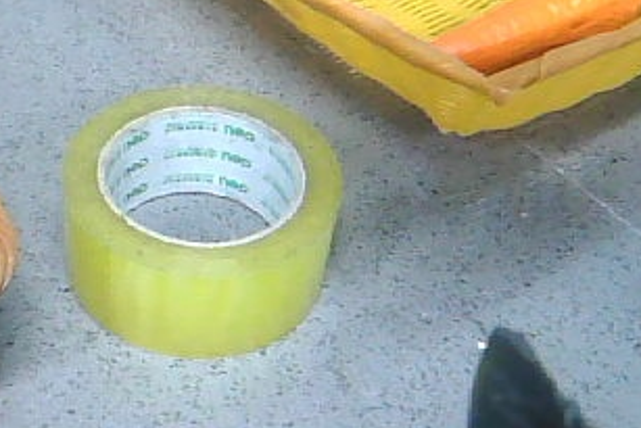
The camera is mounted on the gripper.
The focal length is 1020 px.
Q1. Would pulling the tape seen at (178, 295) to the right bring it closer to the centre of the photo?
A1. Yes

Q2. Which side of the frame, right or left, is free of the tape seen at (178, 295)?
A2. Right

